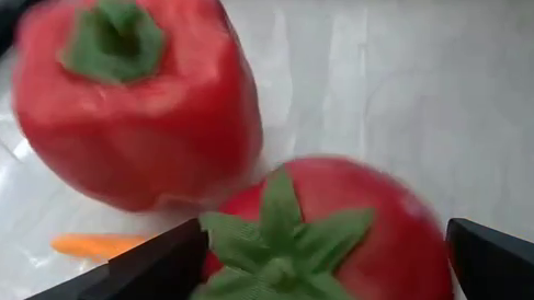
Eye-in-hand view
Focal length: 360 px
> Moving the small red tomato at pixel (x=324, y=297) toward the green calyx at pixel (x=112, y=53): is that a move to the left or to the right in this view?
left
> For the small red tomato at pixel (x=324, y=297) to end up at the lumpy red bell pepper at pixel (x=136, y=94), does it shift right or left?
left
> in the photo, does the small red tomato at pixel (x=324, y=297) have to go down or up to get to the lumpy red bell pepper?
up
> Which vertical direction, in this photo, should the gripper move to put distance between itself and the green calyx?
down
